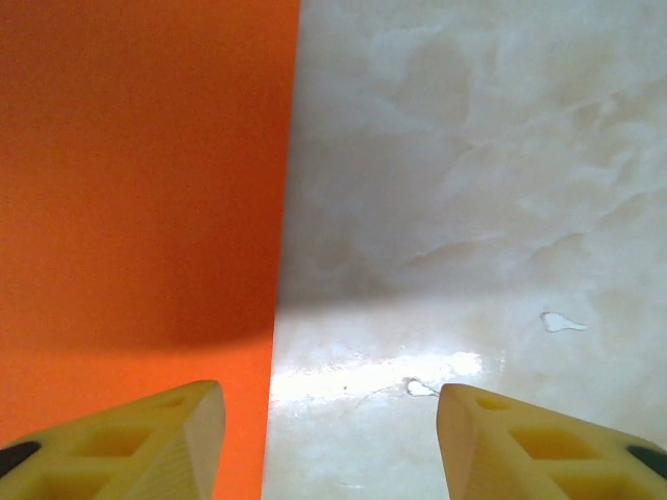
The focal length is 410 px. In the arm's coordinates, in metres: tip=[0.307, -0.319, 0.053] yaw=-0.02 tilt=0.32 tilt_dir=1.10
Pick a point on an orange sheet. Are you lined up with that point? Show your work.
Orange sheet: pixel (144, 109)
Spot straight below the gripper: (312, 341)
Gap right in the picture ≈ -0.046 m
Gap up in the picture ≈ 0.070 m
Picture right, in the arm's axes = (cos(yaw), sin(yaw)) = (cos(-0.02), sin(-0.02)) = (1.000, -0.020)
Picture up, in the arm's axes = (-sin(yaw), cos(yaw)) = (0.020, 1.000)
Move = gap right × picture right + gap up × picture up = -0.046 × (1.000, -0.020) + 0.070 × (0.020, 1.000) = (-0.045, 0.071) m
Goal = tip + move = (0.307, -0.319) + (-0.045, 0.071) = (0.262, -0.248) m
Distance to move = √((-0.045)² + 0.071²) = 0.084 m
Lined up (within 0.02 m)? 0.084 ≥ 0.02, so no
